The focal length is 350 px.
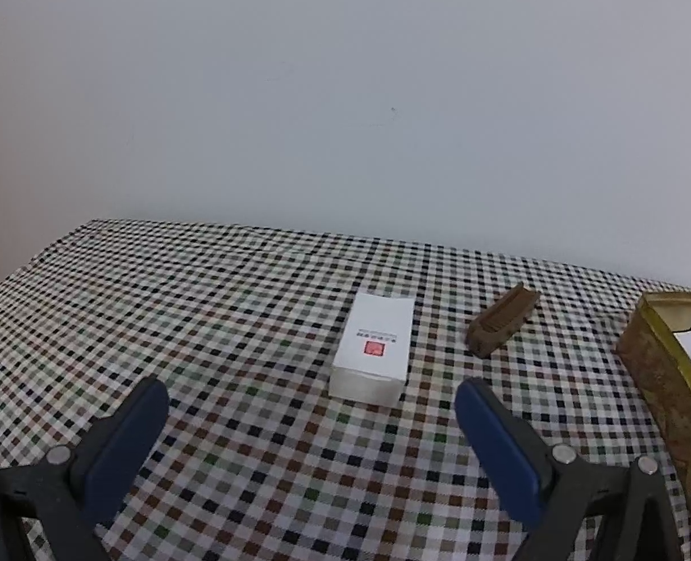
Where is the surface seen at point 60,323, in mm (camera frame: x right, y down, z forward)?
(-240, 39, 221)

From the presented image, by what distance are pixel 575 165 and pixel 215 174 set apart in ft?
1.314

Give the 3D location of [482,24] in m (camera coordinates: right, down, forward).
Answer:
(0.134, -0.234, 0.240)

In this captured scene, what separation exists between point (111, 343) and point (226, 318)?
0.092 m

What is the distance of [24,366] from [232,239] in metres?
0.245

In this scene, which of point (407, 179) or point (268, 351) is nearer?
point (268, 351)

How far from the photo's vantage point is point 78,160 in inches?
15.58

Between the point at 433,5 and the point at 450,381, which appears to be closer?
the point at 450,381

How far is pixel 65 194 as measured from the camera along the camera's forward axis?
1.420 ft

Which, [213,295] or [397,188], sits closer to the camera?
[213,295]

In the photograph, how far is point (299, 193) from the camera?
0.369 metres

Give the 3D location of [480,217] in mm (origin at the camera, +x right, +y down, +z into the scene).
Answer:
(142, -65, 342)

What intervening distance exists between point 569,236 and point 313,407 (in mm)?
325

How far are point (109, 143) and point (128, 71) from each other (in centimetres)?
10.9

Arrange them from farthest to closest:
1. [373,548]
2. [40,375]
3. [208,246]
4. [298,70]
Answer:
[208,246], [298,70], [40,375], [373,548]

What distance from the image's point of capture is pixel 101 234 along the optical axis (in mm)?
374

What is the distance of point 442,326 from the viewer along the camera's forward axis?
0.809 feet

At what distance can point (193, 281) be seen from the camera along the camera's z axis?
0.285 meters

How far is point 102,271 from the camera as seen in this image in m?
0.295

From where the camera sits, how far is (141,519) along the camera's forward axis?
0.373 ft

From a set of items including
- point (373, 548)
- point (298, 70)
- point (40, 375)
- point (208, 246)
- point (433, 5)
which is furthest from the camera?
point (208, 246)

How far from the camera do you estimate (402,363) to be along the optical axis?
0.597 ft

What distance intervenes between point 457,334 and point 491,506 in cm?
12.9
